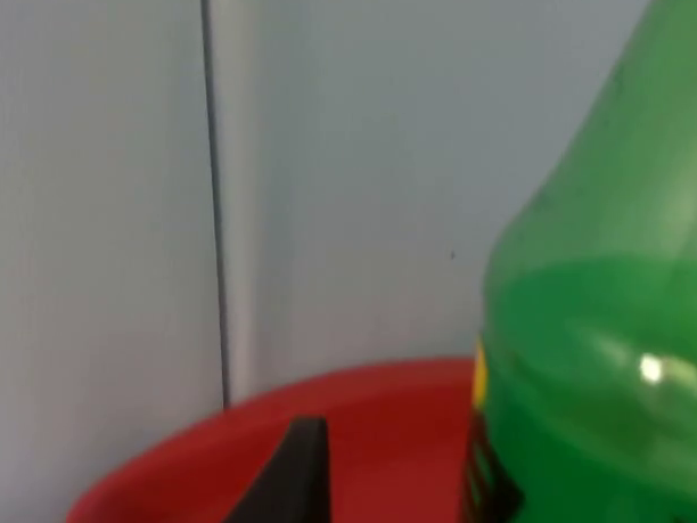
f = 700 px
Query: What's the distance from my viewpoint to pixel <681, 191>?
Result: 31 cm
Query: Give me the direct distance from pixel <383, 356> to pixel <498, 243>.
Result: 7 cm
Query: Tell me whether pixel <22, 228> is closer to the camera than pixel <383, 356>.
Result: yes
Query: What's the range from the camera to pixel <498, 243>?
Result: 32 cm
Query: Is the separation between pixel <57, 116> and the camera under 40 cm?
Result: yes
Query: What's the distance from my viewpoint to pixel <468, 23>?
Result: 26 cm
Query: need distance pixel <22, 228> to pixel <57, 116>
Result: 4 cm
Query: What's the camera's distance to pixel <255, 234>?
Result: 25 cm
